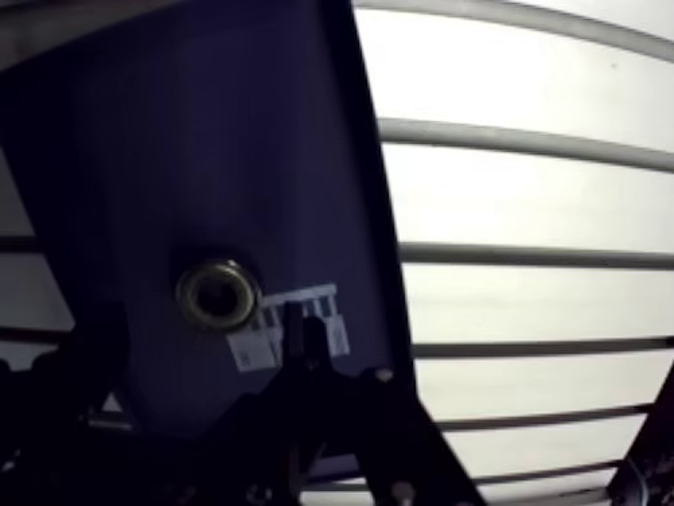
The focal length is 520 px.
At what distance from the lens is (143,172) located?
0.182 metres

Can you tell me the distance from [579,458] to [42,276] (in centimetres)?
32.0

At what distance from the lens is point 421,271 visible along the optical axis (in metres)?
0.215

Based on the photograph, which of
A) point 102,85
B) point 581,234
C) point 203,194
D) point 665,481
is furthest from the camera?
point 665,481

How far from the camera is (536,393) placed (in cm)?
25.2

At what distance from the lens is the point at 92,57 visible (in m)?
0.161

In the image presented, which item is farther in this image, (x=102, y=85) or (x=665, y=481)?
(x=665, y=481)

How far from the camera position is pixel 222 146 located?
0.593 ft

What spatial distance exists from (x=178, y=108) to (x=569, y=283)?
0.185 metres

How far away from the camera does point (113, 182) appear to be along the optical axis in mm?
182

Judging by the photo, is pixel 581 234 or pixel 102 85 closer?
pixel 102 85

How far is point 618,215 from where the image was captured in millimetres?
210

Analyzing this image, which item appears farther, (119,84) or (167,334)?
(167,334)

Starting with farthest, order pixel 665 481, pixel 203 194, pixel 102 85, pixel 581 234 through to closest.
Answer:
pixel 665 481 → pixel 581 234 → pixel 203 194 → pixel 102 85

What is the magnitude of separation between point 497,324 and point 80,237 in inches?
7.33

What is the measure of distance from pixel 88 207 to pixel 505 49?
172 millimetres

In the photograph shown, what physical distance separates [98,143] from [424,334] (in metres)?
0.159

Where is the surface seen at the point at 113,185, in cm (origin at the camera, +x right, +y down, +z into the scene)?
(-8.5, -2.6, 18.3)

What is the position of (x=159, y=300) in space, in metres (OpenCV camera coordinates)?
(-0.074, 0.020, 0.205)

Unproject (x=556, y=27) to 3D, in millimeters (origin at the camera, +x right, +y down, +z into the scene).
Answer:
(89, -90, 179)

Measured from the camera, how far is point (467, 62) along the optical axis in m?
0.179

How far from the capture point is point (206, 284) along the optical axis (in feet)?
0.644
